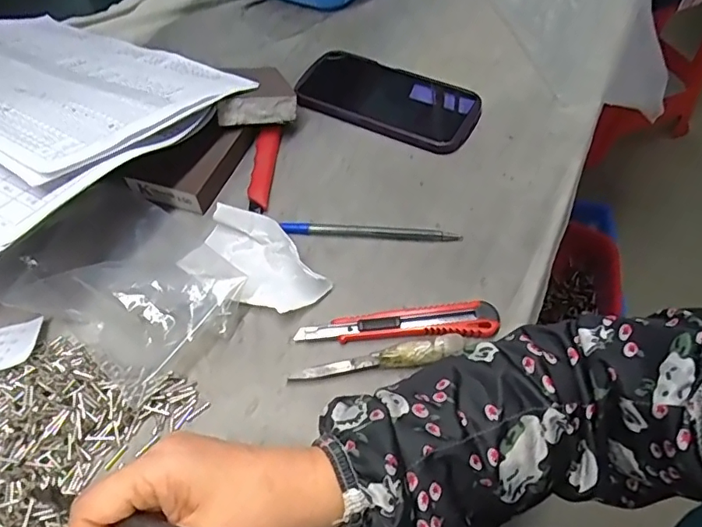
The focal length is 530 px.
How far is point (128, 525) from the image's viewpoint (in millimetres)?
232

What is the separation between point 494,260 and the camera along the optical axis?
40.6cm

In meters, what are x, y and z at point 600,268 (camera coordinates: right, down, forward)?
(0.549, 0.011, 1.175)

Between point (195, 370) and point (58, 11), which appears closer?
point (195, 370)

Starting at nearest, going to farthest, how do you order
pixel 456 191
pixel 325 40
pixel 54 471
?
1. pixel 54 471
2. pixel 456 191
3. pixel 325 40

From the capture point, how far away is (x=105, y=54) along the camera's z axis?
0.49 metres

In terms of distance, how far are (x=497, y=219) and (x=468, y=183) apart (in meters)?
0.04

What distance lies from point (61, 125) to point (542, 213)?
0.37 metres

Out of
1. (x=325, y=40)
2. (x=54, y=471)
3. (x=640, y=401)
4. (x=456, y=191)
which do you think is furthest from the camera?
(x=325, y=40)

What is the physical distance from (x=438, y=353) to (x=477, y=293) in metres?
0.06

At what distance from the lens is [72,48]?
499 millimetres

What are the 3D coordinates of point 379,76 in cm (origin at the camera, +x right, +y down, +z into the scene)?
(2.6, -17.4, 49.5)

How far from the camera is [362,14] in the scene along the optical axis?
570mm

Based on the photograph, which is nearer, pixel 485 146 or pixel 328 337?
pixel 328 337

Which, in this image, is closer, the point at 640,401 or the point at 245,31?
the point at 640,401

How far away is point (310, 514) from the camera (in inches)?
9.54

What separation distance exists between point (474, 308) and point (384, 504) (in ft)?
0.53

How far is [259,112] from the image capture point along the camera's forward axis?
45.4 centimetres

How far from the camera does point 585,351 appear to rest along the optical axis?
28.8 cm

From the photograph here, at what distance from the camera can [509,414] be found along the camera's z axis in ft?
0.91

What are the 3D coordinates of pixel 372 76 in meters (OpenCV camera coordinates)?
(0.019, -0.172, 0.492)

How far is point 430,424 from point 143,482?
0.14 meters

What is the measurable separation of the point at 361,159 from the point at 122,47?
26.2 cm
